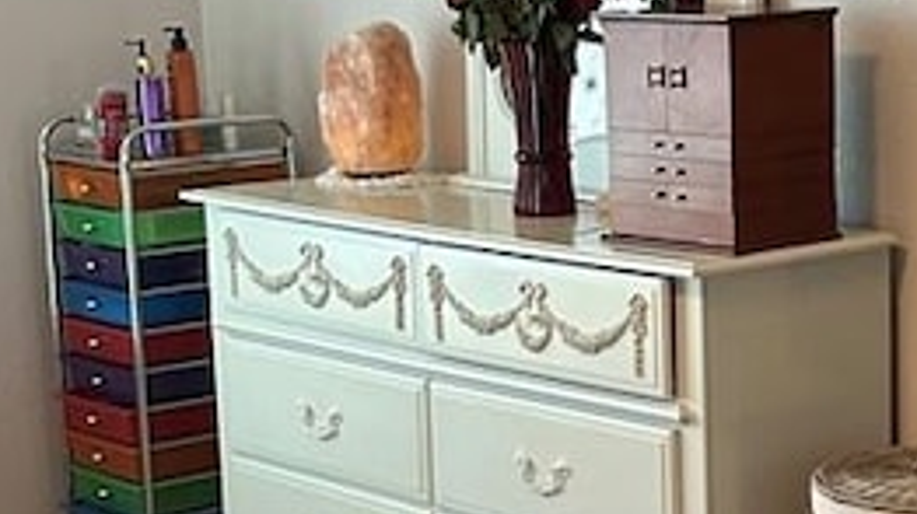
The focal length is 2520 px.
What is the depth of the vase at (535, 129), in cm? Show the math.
Opposite edges: (538, 38), (537, 219)
Actual span: about 29.0 cm
Span in the image = sqrt((538 - 537)^2 + (219 - 38)^2) = 181 px
Distance = focal length * actual span / span in the image = 2520 * 29.0 / 181 = 403.8 cm
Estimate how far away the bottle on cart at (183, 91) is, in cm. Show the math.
Opposite edges: (175, 27), (188, 154)
Actual span: about 24.2 cm
Span in the image = sqrt((188 - 175)^2 + (154 - 27)^2) = 128 px
Distance = focal length * actual span / span in the image = 2520 * 24.2 / 128 = 476.4 cm
